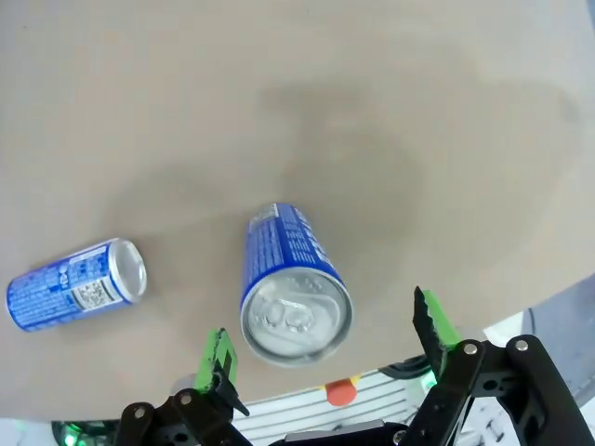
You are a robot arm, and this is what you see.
### 30 cm: is the upright can at [295, 316] farther than that from the camera? (yes/no)
no

### How much depth separates point [546, 48] from point [68, 405]? Answer in centimeters.
~5.9 cm

### Can you measure point [68, 405] to the upright can at [295, 316]? Answer in centimeters.
~36.9 cm

### Distance between point [446, 326] and point [139, 190] please
Answer in centimeters.
~23.2 cm

